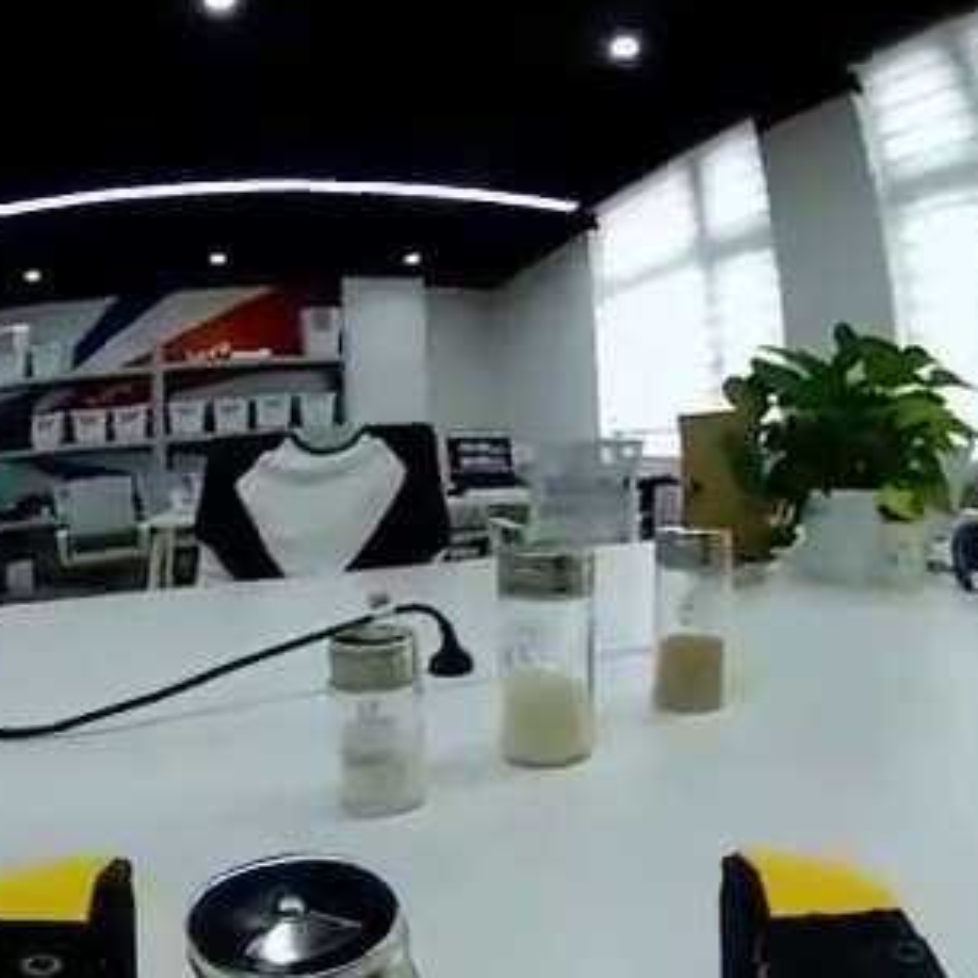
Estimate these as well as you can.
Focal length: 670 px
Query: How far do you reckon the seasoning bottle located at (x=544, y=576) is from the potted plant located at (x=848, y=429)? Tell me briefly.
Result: ~67.7 cm
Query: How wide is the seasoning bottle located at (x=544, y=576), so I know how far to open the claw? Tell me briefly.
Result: Close to 5.0 cm.
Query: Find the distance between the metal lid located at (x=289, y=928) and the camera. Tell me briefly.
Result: Looks like 11.2 cm.
